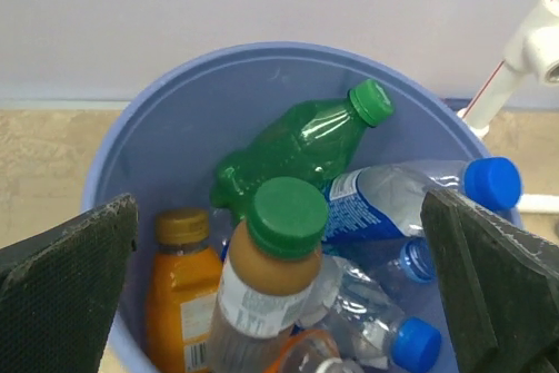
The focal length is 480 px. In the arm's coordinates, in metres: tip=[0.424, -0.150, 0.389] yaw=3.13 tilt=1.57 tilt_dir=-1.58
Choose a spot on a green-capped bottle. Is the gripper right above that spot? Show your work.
Green-capped bottle: at (263, 288)
Where the gripper would land: below the image
Offset right in the image ≈ 0.007 m
Offset up in the image ≈ 0.018 m
Image right, in the arm's axes = (cos(yaw), sin(yaw)) = (cos(3.13), sin(3.13)) = (-1.000, 0.012)
Image up, in the arm's axes = (-sin(yaw), cos(yaw)) = (-0.012, -1.000)
Move = offset right × image right + offset up × image up = 0.007 × (-1.000, 0.012) + 0.018 × (-0.012, -1.000) = (-0.007, -0.018) m
Goal = tip + move = (0.424, -0.150) + (-0.007, -0.018) = (0.417, -0.168) m
Length of the move = √((-0.007)² + (-0.018)²) = 0.019 m
Lined up (within 0.02 m)? 0.019 < 0.02, so yes
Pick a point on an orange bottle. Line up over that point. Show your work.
Orange bottle: at (180, 300)
Where the gripper would land: below the image
Offset right in the image ≈ -0.039 m
Offset up in the image ≈ 0.049 m
Image right, in the arm's axes = (cos(yaw), sin(yaw)) = (cos(3.13), sin(3.13)) = (-1.000, 0.012)
Image up, in the arm's axes = (-sin(yaw), cos(yaw)) = (-0.012, -1.000)
Move = offset right × image right + offset up × image up = -0.039 × (-1.000, 0.012) + 0.049 × (-0.012, -1.000) = (0.038, -0.049) m
Goal = tip + move = (0.424, -0.150) + (0.038, -0.049) = (0.462, -0.199) m
Length of the move = √(0.038² + (-0.049)²) = 0.062 m
Already lined up (within 0.02 m)? 0.062 ≥ 0.02, so no
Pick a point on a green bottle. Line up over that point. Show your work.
Green bottle: at (303, 144)
Where the gripper would land: below the image
Offset right in the image ≈ 0.030 m
Offset up in the image ≈ 0.127 m
Image right, in the arm's axes = (cos(yaw), sin(yaw)) = (cos(3.13), sin(3.13)) = (-1.000, 0.012)
Image up, in the arm's axes = (-sin(yaw), cos(yaw)) = (-0.012, -1.000)
Move = offset right × image right + offset up × image up = 0.030 × (-1.000, 0.012) + 0.127 × (-0.012, -1.000) = (-0.032, -0.127) m
Goal = tip + move = (0.424, -0.150) + (-0.032, -0.127) = (0.392, -0.277) m
Length of the move = √((-0.032)² + (-0.127)²) = 0.131 m
Already lined up (within 0.02 m)? 0.131 ≥ 0.02, so no
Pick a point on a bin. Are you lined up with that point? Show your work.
Bin: at (201, 99)
Where the gripper would land: below the image
Offset right in the image ≈ -0.043 m
Offset up in the image ≈ 0.144 m
Image right, in the arm's axes = (cos(yaw), sin(yaw)) = (cos(3.13), sin(3.13)) = (-1.000, 0.012)
Image up, in the arm's axes = (-sin(yaw), cos(yaw)) = (-0.012, -1.000)
Move = offset right × image right + offset up × image up = -0.043 × (-1.000, 0.012) + 0.144 × (-0.012, -1.000) = (0.041, -0.145) m
Goal = tip + move = (0.424, -0.150) + (0.041, -0.145) = (0.465, -0.295) m
Length of the move = √(0.041² + (-0.145)²) = 0.151 m
Lined up (within 0.02 m)? 0.151 ≥ 0.02, so no
